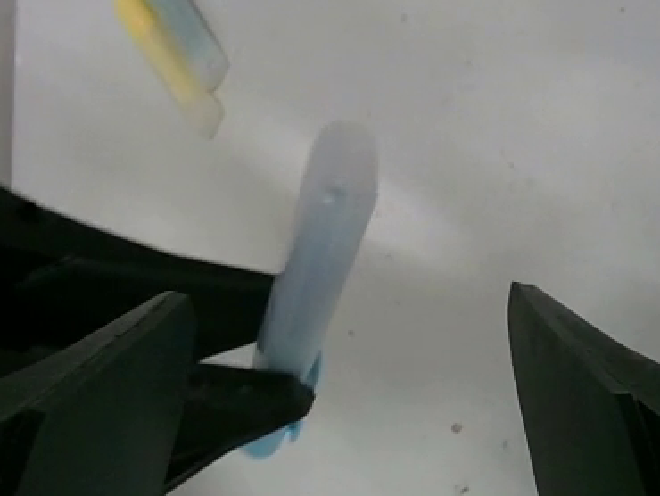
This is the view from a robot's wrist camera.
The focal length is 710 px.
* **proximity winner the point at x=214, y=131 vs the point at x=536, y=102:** point at x=536, y=102
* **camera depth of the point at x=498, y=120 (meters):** 0.26
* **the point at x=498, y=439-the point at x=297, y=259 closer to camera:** point at x=297, y=259
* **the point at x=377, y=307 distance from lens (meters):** 0.32
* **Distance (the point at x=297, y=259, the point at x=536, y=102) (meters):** 0.13
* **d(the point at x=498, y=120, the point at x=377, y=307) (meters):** 0.11
